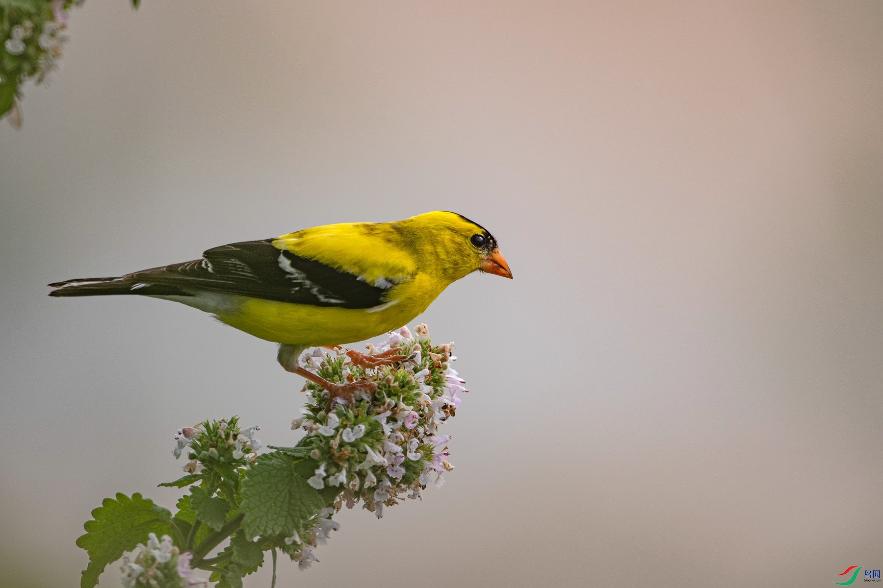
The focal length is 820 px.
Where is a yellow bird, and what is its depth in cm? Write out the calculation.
Pixel: (322, 282)
Edge pixels: (49, 293), (505, 261)
Apparent size = sqrt((505 - 49)^2 + (293 - 261)^2) = 457 px
Real size: about 12.2 cm
Depth = focal length * real size / apparent size = 820 * 12.2 / 457 = 21.9 cm
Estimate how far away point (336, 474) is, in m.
0.176
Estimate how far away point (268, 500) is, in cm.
16.9
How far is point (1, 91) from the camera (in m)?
0.128
